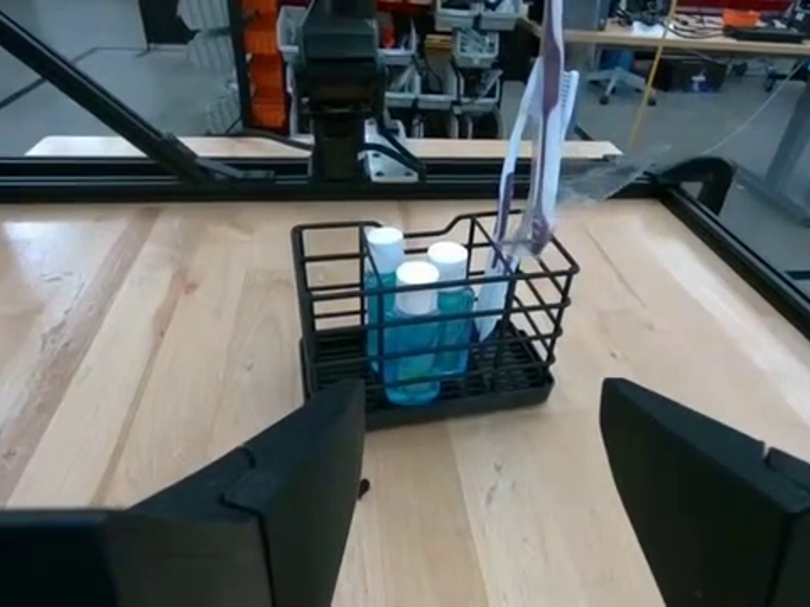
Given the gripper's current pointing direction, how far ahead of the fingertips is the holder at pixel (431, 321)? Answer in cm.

17.1 cm.

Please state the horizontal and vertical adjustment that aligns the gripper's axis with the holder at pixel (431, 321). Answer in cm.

Left by 1.0 cm and down by 5.3 cm.

